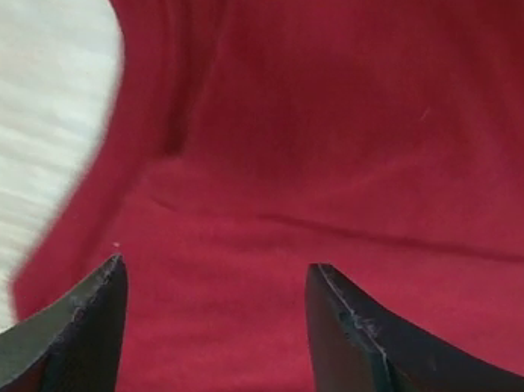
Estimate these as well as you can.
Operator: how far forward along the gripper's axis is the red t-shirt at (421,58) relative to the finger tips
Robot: Estimated 6.7 cm.
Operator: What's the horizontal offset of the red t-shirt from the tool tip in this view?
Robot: 6.1 cm right.
